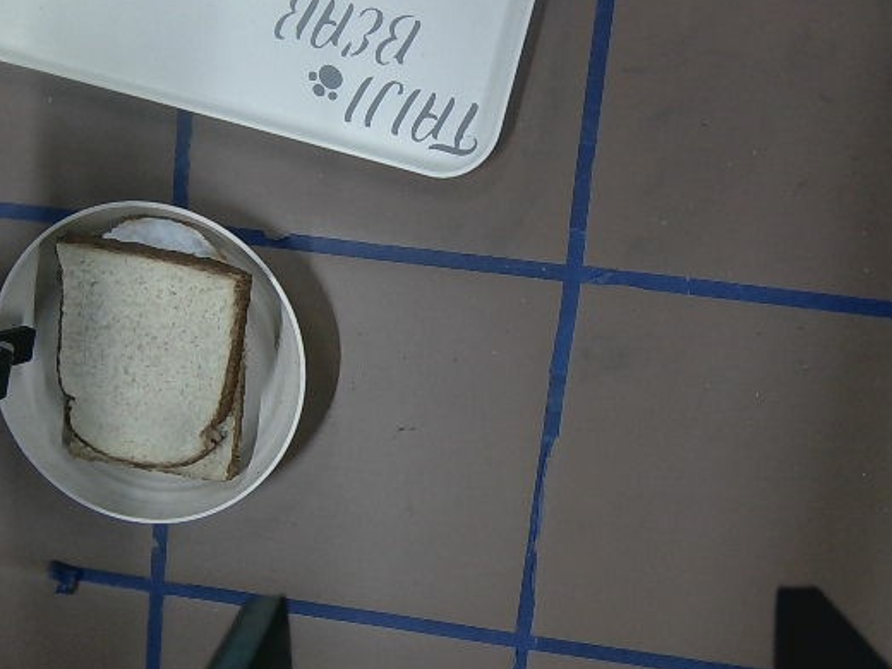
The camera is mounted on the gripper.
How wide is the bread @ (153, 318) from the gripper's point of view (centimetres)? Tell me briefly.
The physical width of the bread @ (153, 318) comes out to 11.3 centimetres.

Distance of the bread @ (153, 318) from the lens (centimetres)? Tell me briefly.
The bread @ (153, 318) lies at roughly 46.3 centimetres from the camera.

